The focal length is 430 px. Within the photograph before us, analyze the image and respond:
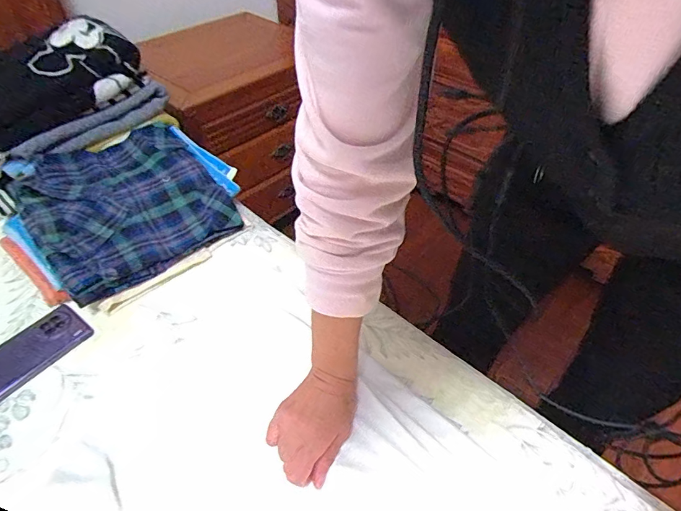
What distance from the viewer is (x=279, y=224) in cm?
146.4

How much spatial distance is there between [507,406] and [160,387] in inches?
16.82

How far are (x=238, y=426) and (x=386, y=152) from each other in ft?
1.359

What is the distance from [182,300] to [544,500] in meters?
0.516

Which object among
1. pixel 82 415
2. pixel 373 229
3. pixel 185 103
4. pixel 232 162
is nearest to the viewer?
pixel 373 229

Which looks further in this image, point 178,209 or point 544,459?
point 178,209

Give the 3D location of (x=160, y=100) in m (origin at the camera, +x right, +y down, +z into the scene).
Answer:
(-0.346, -0.299, 0.838)

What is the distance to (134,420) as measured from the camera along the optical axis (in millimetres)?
526

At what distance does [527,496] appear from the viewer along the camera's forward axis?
1.423ft

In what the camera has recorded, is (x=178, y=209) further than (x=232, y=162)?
No

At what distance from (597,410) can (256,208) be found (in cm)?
103.8

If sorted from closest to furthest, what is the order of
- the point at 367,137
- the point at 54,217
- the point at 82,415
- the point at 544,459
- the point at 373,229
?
the point at 367,137
the point at 373,229
the point at 544,459
the point at 82,415
the point at 54,217

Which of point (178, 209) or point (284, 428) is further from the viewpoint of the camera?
point (178, 209)

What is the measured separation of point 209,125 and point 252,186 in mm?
242

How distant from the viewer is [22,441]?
0.507 meters

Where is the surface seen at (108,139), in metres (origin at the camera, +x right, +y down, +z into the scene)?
(-0.417, -0.209, 0.787)

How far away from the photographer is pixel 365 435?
1.559 ft

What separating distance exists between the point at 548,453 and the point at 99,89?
86.3cm

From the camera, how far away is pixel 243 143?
120.7 cm

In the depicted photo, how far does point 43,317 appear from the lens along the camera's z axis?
62.2 centimetres

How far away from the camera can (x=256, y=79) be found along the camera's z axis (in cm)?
120.8

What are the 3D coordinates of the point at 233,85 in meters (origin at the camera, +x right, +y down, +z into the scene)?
(-0.281, -0.448, 1.144)

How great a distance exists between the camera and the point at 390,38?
0.264m
